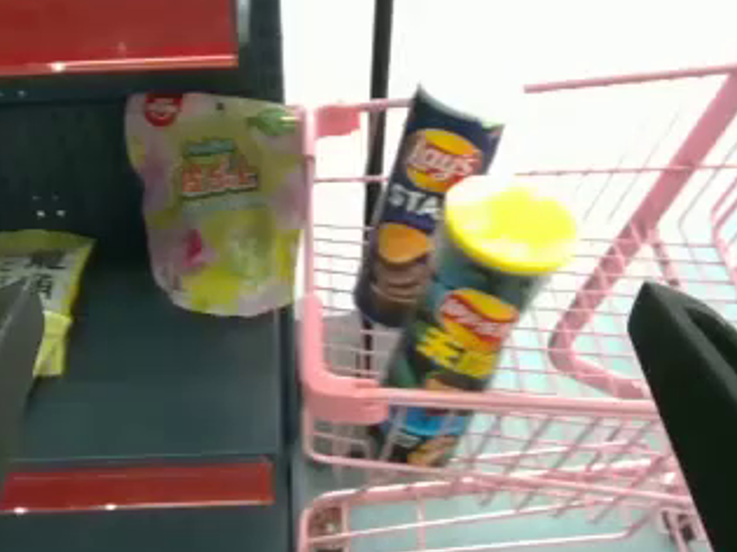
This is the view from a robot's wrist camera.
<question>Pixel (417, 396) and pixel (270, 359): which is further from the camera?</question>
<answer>Pixel (270, 359).</answer>
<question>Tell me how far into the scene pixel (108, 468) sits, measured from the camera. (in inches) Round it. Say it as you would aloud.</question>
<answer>Twenty-five inches.</answer>
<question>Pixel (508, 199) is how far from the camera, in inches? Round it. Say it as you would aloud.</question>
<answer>Sixteen inches.</answer>
